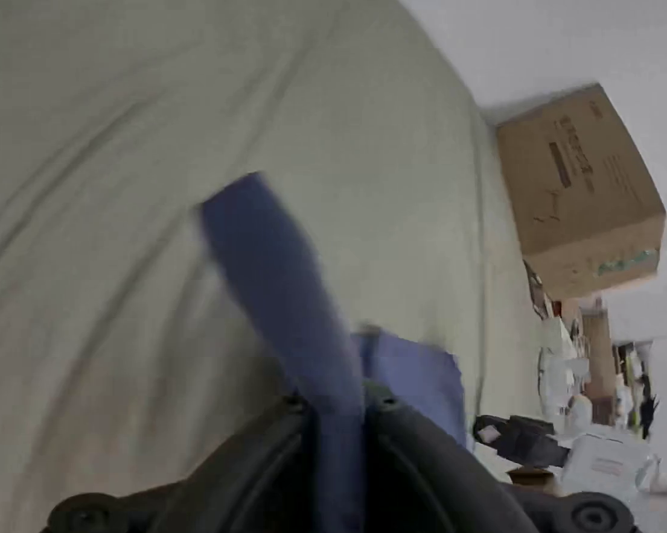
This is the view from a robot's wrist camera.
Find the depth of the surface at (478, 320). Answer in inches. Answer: 22.3
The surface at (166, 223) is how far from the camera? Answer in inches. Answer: 8.4
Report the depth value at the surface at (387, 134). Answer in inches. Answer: 18.9
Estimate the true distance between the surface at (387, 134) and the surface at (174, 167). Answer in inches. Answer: 13.6
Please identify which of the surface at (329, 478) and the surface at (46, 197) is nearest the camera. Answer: surface at (329, 478)
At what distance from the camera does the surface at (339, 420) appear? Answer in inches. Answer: 3.4
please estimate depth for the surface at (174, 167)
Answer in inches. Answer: 8.9
